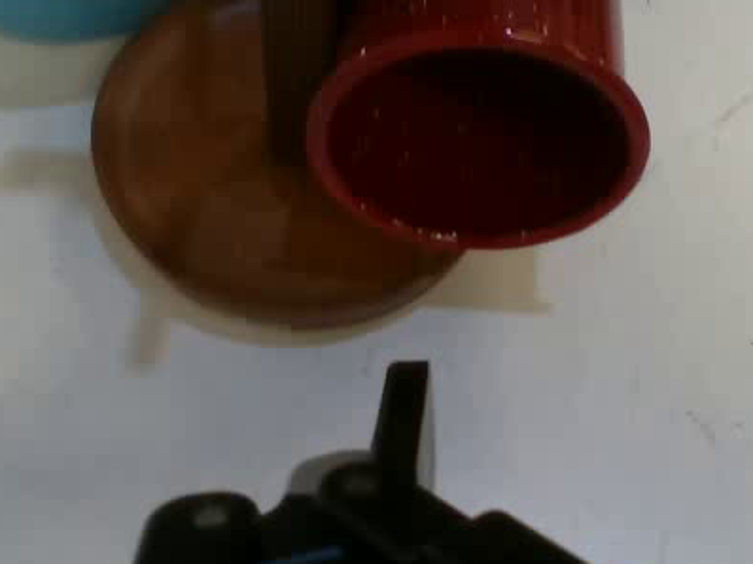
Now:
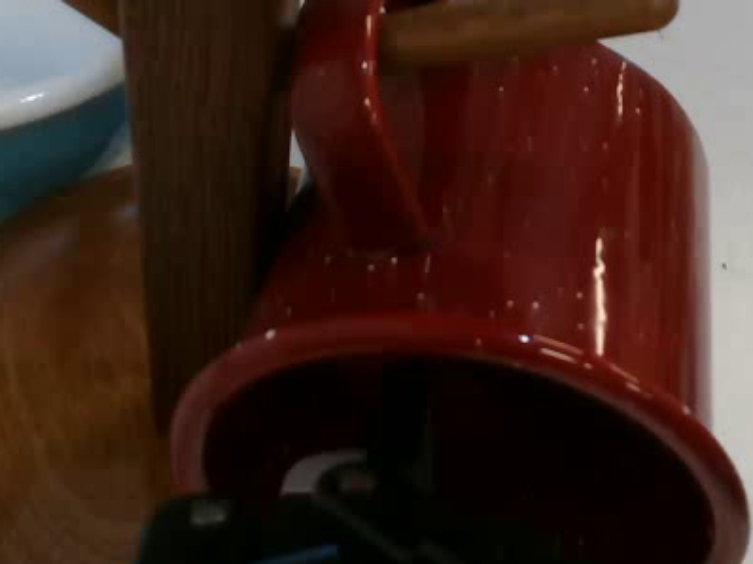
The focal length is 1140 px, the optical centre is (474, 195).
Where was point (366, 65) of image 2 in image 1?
out of view
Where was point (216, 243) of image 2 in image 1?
[311, 10]
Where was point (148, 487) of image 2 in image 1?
[275, 191]
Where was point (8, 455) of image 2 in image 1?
[180, 182]
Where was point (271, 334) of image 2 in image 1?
[363, 51]
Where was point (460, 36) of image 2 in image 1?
out of view
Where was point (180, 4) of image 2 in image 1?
out of view
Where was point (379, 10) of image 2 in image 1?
out of view
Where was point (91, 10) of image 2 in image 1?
out of view
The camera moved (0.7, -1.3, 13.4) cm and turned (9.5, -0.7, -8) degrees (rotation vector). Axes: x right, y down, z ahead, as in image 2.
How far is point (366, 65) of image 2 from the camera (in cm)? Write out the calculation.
Same point in image 1: out of view, so can't triangulate
Depth by eye ≈ 16.7 cm
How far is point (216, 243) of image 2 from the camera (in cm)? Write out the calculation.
Same point in image 1: (311, 10)
Lens distortion: small
With the camera's turn undone = (311, 10) rotated by (-9.5, 0.7, 8) degrees = (341, 181)
Shift in x = 341 - 216 = 125 px
Pixels from centre = 341 - 474 = -133 px
Depth = (focal length × move right - pixels from centre × move ahead) / shift = (1140 × 0.7 - (-133) × 13.4) / 125 = (798 - (-1782.2)) / 125 = 2580.2 / 125 = 20.6 cm
